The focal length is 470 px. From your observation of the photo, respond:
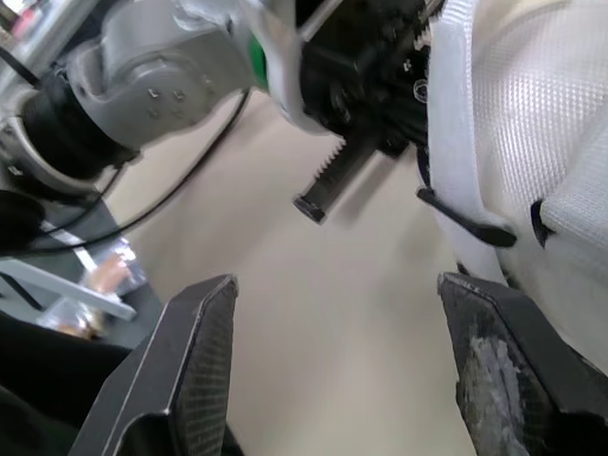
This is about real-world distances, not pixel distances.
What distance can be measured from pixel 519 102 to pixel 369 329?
10.6cm

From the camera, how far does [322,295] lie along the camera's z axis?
215 mm

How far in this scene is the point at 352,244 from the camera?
218mm

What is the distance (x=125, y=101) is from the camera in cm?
22.9

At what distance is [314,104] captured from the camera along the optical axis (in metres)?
0.19

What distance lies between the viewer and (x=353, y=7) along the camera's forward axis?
0.17 m

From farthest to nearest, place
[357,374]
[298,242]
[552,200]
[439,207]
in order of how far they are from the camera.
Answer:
[298,242]
[357,374]
[439,207]
[552,200]

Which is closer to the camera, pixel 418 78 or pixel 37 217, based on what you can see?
pixel 418 78

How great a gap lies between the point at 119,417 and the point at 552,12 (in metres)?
0.15

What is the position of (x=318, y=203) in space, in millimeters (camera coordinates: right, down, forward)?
(6, -10, 192)

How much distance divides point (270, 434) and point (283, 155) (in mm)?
157

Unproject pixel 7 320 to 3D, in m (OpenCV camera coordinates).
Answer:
(-0.445, 0.139, 0.682)

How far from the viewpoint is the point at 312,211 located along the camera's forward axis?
19.1 centimetres

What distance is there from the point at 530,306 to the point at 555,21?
9.5 centimetres

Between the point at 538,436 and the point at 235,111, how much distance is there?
304mm

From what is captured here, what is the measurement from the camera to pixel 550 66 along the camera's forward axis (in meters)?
0.12

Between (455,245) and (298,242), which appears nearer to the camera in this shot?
(455,245)

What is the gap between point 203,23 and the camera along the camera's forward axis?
0.21 metres

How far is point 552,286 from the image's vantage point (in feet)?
0.38

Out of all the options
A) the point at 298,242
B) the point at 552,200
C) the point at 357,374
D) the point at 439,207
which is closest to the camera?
the point at 552,200

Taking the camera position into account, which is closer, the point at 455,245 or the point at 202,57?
the point at 455,245

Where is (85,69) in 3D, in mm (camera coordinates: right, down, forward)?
(-108, -79, 232)

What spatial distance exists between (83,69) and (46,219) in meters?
0.10
